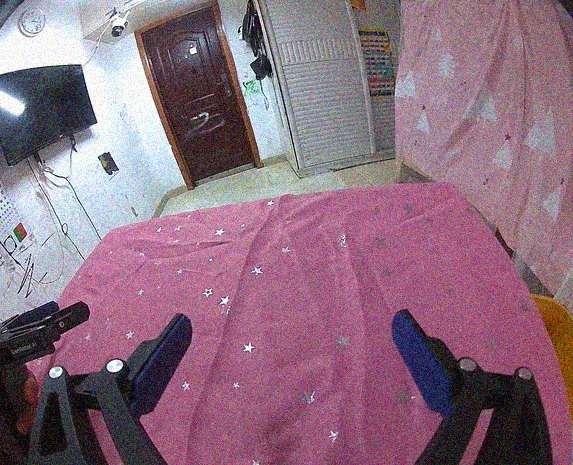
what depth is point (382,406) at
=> 10.0 cm
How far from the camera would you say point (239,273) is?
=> 21.7 cm
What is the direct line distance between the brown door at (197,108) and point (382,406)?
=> 276.4 cm
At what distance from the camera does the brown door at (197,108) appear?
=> 223.4 cm
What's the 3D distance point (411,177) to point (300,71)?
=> 124.7 cm
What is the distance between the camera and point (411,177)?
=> 173.4 cm
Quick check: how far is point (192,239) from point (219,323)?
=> 14.2 cm
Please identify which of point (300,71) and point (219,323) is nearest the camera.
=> Point (219,323)
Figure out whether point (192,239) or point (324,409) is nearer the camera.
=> Point (324,409)
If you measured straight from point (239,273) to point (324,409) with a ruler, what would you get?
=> 14.1 cm
